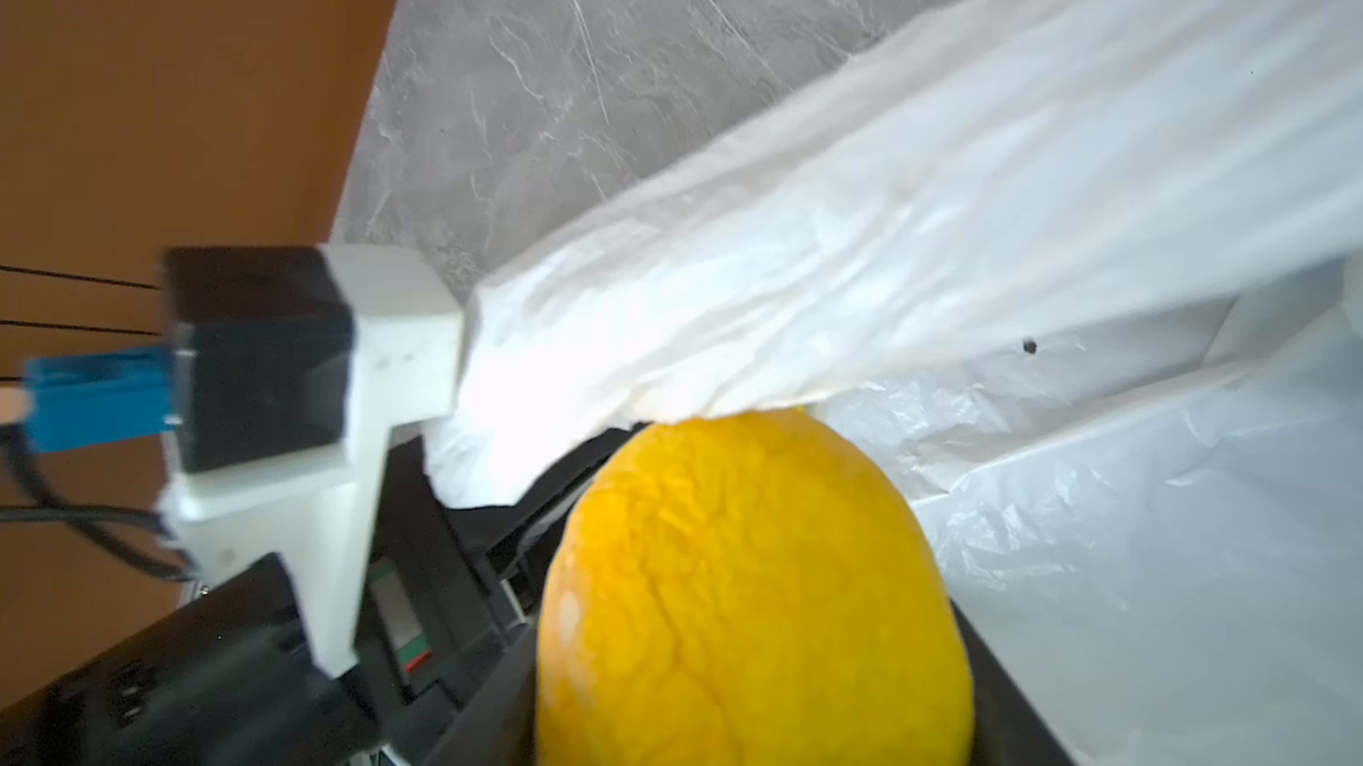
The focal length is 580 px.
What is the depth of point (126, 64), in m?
0.43
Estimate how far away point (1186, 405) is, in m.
0.24
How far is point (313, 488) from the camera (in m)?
0.12
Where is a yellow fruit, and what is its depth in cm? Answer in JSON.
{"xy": [756, 680], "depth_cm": 6.3}
